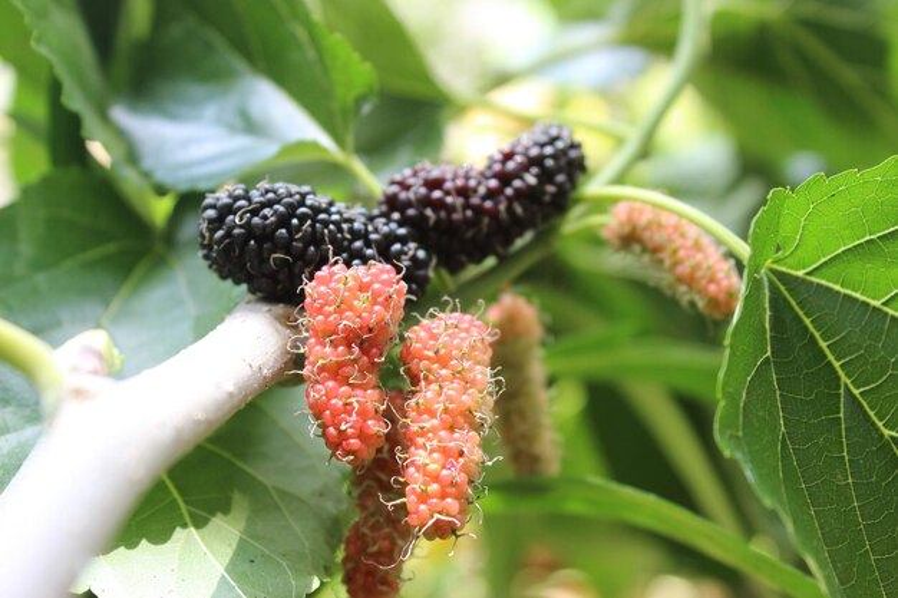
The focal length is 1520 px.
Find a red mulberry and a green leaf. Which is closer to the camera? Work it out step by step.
Red mulberry: pixel (443, 419), depth ≈ 17.5 cm
Green leaf: pixel (207, 109), depth ≈ 24.1 cm
Comparison: 17.5 < 24.1
Closer to the camera: red mulberry
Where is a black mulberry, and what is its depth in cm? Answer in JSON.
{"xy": [297, 240], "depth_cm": 18.9}
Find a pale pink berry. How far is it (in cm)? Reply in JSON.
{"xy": [677, 255], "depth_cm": 20.8}
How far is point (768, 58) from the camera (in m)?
0.317
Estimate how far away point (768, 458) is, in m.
0.191
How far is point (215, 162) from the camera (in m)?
0.231
